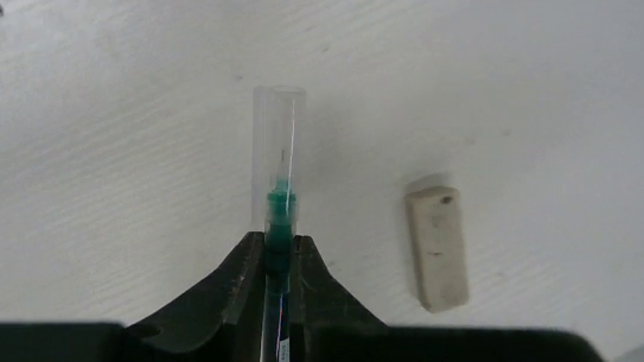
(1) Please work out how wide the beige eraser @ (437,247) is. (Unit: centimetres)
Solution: Around 2.1 cm, I'd say.
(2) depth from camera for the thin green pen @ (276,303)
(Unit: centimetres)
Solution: The camera is 14.7 cm from the thin green pen @ (276,303).
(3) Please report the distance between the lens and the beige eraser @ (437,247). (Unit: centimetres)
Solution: About 19.5 cm.
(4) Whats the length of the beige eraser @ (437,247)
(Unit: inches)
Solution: Maybe 2.2 in.
